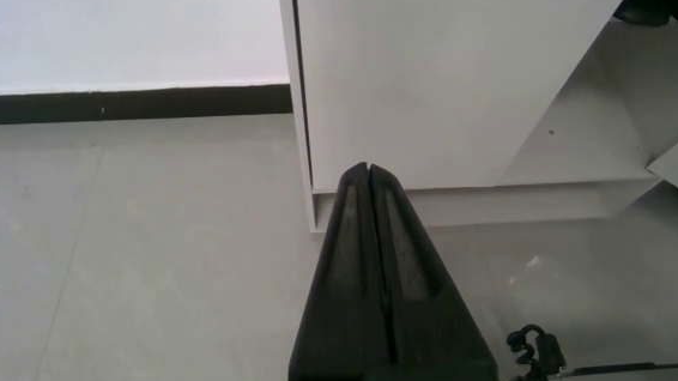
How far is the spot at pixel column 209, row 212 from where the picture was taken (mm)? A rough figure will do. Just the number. 671
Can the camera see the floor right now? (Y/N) Y.
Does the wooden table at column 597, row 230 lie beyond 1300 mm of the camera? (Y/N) No wooden table in view.
